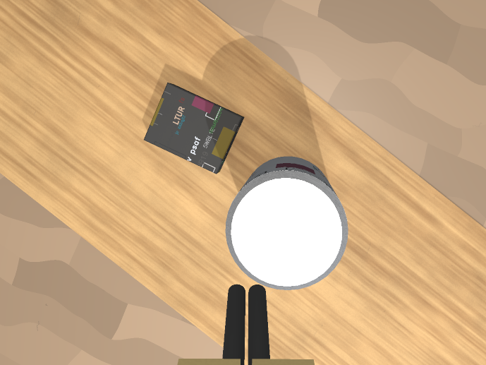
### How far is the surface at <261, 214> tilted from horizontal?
about 0 deg

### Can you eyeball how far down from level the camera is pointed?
about 80 deg

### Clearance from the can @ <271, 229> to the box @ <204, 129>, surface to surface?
about 1 inch

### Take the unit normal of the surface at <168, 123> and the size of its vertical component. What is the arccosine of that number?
about 0 deg

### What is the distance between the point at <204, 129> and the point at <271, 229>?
about 5 inches

